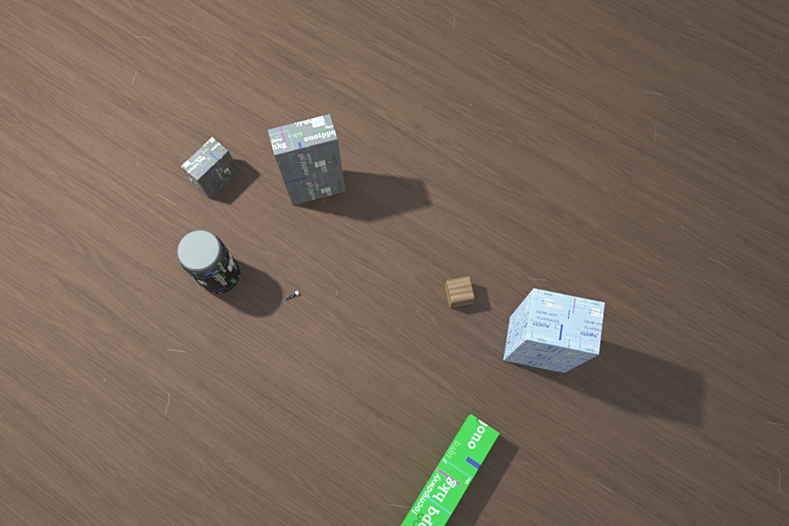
(1) please estimate depth for the surface at column 202, row 243
I need it in centimetres.
Solution: 87.9
(2) Would you say the jar located at column 209, row 261 lies more than 40 cm from where the camera is?
Solution: Yes
(3) How much distance separates the camera from the box located at column 308, row 159 in centimetres?
Solution: 89.8
(4) Estimate how far the cube located at column 459, row 292 lies from the box located at column 308, row 159 in the physical scene. I need it in centimetres.
Solution: 28.8
(5) Estimate the distance between the camera and the cube located at column 459, row 292. I need it in centimetres.
Solution: 95.2
